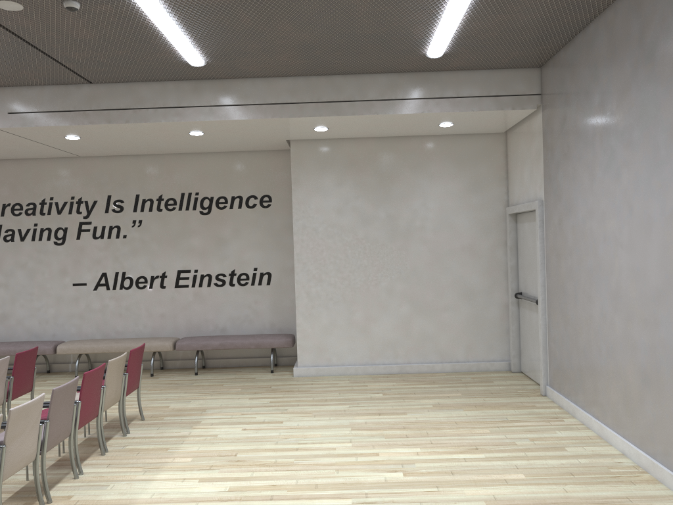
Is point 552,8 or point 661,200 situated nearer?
point 661,200

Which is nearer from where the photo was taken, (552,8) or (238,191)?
(552,8)

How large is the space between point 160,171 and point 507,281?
5.76 meters

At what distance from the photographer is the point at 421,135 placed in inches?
339

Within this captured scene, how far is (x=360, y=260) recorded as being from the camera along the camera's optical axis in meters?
8.65

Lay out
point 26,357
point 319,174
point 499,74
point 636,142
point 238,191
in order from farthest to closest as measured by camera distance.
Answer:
point 238,191
point 319,174
point 499,74
point 26,357
point 636,142

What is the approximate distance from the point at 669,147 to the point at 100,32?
16.4 feet

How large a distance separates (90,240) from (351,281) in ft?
14.4

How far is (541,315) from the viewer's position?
714cm

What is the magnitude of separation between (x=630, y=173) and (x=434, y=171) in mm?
3861

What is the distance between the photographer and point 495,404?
6.88m

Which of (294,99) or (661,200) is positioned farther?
(294,99)

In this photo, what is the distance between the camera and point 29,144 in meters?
8.27

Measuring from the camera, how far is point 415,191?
8.62 meters

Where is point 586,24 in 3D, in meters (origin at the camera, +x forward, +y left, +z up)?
(5.66, -2.43, 2.22)

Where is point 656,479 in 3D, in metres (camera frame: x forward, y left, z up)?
(4.63, -2.54, -1.80)

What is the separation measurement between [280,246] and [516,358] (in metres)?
4.03

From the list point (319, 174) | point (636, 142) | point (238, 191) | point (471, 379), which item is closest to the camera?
point (636, 142)

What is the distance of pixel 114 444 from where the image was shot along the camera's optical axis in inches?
232

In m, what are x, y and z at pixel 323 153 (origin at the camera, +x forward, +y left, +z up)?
(8.63, 0.19, 1.47)

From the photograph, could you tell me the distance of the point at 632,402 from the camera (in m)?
5.03

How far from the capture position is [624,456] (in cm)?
512

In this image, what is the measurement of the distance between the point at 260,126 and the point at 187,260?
9.90 ft
